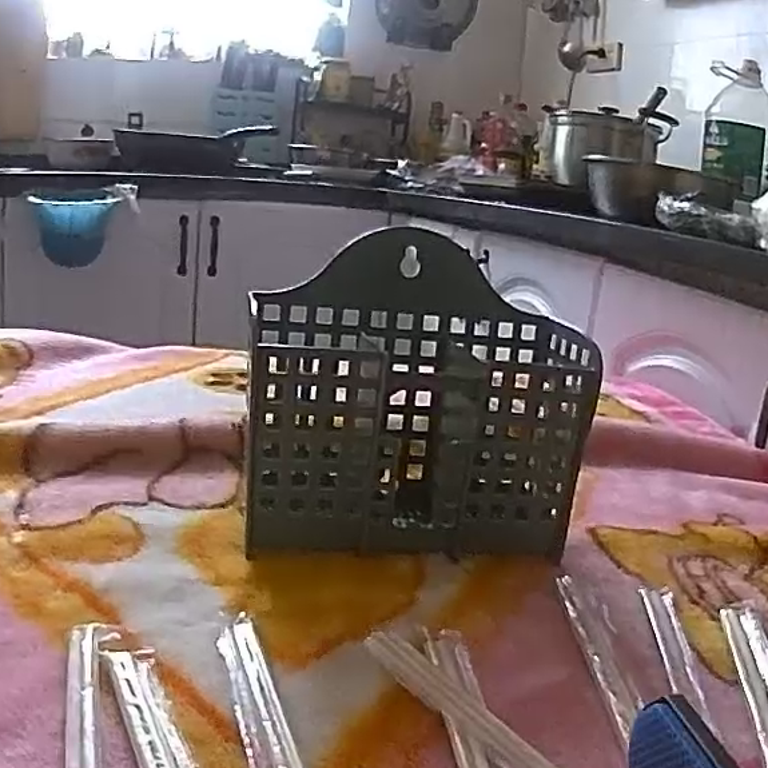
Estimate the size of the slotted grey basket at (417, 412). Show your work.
Real size ~ 17.6 cm
Edge pixels: (422, 552), (425, 230)
Size in pixels = sqrt((425 - 422)**2 + (552 - 230)**2) = 322 px
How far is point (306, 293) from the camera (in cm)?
44.0
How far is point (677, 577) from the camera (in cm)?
41.9
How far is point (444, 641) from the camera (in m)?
0.343
